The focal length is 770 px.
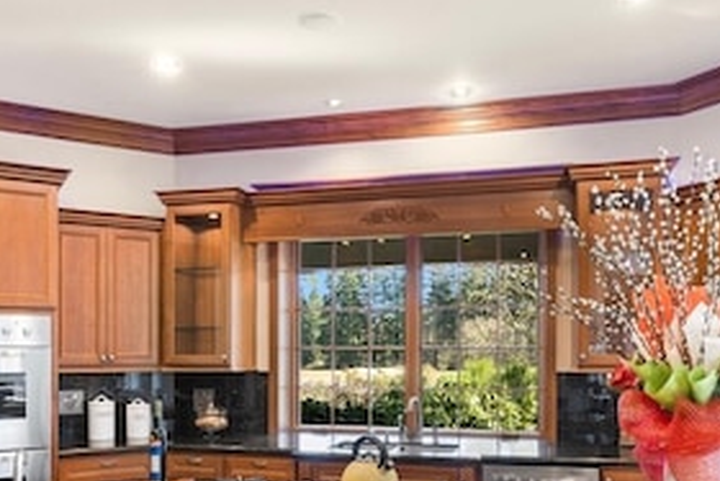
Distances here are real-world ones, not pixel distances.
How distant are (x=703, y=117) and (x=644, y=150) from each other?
33 cm

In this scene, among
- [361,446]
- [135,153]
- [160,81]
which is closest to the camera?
[361,446]

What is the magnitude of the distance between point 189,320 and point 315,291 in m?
0.83

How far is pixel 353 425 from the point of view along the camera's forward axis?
483cm

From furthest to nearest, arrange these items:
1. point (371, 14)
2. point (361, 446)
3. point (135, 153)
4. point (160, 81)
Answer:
1. point (135, 153)
2. point (160, 81)
3. point (371, 14)
4. point (361, 446)

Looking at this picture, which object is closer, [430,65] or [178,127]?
[430,65]

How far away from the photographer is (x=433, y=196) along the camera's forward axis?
458cm

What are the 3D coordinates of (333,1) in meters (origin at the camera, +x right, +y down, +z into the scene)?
(-0.11, -0.97, 3.39)

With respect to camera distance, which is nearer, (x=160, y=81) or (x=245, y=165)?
(x=160, y=81)

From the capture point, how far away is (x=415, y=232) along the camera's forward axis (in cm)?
458

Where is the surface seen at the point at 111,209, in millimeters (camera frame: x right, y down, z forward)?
(-1571, -170, 4974)

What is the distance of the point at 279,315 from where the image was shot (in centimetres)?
506

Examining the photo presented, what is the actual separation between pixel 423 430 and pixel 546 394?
795 mm

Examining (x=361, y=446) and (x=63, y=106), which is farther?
(x=63, y=106)

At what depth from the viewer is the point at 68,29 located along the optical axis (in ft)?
12.1

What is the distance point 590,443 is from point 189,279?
267cm

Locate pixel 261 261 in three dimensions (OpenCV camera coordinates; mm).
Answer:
(-641, 155, 5028)

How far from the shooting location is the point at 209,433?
4839mm

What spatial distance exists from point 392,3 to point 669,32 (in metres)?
1.30

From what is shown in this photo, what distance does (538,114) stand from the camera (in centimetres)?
459

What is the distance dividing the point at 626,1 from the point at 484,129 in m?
1.41

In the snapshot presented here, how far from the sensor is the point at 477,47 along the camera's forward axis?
152 inches

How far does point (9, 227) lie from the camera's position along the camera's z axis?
4.25 metres
